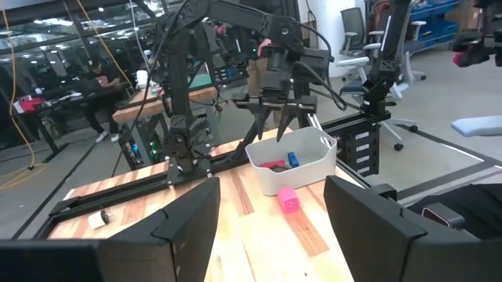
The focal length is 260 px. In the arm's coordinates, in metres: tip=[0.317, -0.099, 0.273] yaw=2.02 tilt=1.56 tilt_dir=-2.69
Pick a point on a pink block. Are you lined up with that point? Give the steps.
Pink block: pixel (286, 195)
Where the gripper would land if it went straight down: below the image
Offset right in the image ≈ 0.011 m
Offset up in the image ≈ 0.357 m
Image right, in the arm's axes = (cos(yaw), sin(yaw)) = (cos(2.02), sin(2.02)) = (-0.434, 0.901)
Image up, in the arm's axes = (-sin(yaw), cos(yaw)) = (-0.901, -0.434)
Move = offset right · image right + offset up · image up = 0.011 · (-0.434, 0.901) + 0.357 · (-0.901, -0.434) = (-0.326, -0.145) m
New position = tip + move = (0.317, -0.099) + (-0.326, -0.145) = (-0.009, -0.244) m
Distance to move = √((-0.326)² + (-0.145)²) = 0.357 m
Lined up (within 0.02 m)? 0.357 ≥ 0.02, so no
